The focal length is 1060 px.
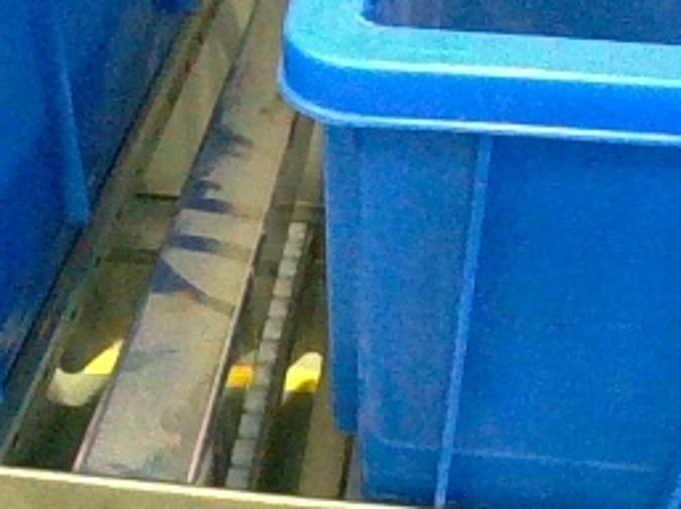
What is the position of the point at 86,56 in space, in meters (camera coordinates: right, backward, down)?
(-0.101, -0.427, -0.078)

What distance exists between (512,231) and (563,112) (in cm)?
4.2

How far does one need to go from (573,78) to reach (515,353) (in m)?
0.088

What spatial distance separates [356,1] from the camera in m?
0.234

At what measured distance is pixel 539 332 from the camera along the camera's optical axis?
26.3 centimetres

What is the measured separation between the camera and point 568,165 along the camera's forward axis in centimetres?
22.7

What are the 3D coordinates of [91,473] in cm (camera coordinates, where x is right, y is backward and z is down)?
(-7.4, -30.9, 6.5)

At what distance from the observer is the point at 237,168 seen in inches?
17.70

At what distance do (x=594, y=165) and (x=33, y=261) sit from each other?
0.233 meters

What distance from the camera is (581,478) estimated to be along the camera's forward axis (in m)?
0.300

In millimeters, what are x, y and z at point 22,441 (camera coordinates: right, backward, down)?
(-103, -339, 61)

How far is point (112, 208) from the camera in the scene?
0.430 metres

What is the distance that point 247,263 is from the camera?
1.279 ft

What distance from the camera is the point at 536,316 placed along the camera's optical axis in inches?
10.21

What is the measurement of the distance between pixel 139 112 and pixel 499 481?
27.1 centimetres

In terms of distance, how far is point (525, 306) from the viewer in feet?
0.844
